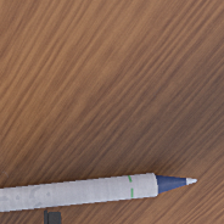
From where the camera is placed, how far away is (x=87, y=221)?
17.0 centimetres

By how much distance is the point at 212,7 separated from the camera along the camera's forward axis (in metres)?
0.124

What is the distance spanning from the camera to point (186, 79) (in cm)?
13.7

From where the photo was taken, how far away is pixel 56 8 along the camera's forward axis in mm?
114

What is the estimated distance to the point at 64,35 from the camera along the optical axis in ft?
0.392
